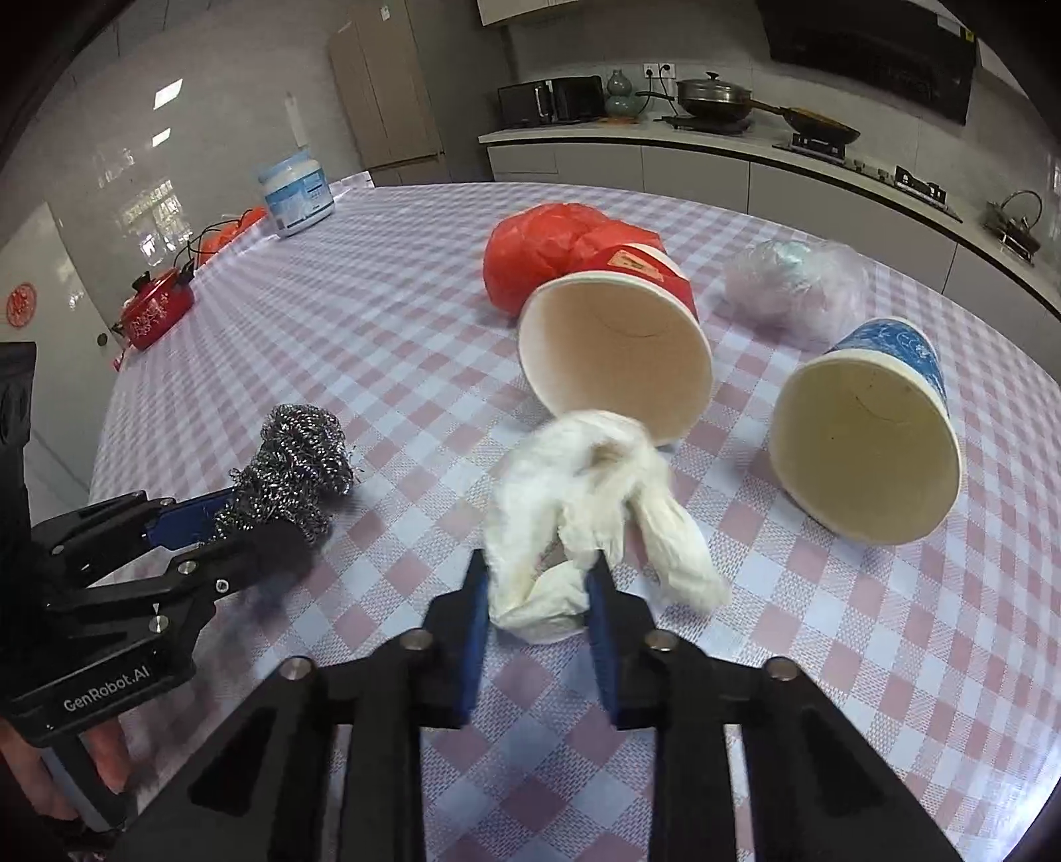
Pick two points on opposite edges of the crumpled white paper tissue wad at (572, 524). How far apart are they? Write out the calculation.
Real size ≈ 6.4 cm
Edges: (483, 541), (681, 505)
Apparent size = √((681 - 483)² + (541 - 505)²) = 201 px
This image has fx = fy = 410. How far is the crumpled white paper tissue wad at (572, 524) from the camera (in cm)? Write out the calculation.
Depth = focal length · real size / apparent size = 410 · 6.4 / 201 = 13.1 cm
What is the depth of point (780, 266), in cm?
16.3
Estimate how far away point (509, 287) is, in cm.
20.9
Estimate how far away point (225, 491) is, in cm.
14.4
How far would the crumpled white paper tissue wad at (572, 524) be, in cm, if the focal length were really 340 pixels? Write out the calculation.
Depth = focal length · real size / apparent size = 340 · 6.4 / 201 = 10.8 cm
